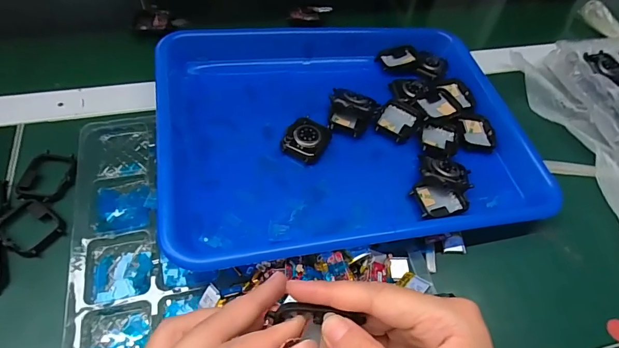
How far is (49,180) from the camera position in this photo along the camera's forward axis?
0.322m

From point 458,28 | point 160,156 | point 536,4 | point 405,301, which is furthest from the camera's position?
point 458,28

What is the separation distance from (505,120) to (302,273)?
0.836 feet

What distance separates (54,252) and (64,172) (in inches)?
2.68

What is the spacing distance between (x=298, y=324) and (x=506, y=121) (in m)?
0.302

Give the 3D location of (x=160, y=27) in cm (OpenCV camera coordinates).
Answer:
(-17.0, -16.8, 44.0)

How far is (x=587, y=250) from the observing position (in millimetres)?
352

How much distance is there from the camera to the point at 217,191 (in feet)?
0.986

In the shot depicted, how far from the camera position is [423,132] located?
0.367m

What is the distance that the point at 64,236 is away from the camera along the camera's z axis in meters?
0.296

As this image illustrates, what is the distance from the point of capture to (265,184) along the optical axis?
0.315 metres

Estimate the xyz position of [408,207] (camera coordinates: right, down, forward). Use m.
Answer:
(0.082, 0.028, 0.318)

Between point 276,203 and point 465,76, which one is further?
point 465,76

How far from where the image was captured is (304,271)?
10.66 inches

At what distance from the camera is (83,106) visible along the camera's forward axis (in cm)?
37.4

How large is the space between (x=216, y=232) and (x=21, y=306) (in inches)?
5.81

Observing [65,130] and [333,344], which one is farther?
[65,130]

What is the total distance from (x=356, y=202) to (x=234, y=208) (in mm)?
100

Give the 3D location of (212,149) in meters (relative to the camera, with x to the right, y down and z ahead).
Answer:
(-0.081, -0.020, 0.321)

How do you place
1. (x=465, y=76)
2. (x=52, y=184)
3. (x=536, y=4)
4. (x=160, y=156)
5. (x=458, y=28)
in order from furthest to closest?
(x=458, y=28) → (x=536, y=4) → (x=465, y=76) → (x=52, y=184) → (x=160, y=156)

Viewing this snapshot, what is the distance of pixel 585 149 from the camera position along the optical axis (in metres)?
0.382

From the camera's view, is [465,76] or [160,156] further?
[465,76]

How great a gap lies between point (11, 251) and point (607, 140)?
53.4 cm
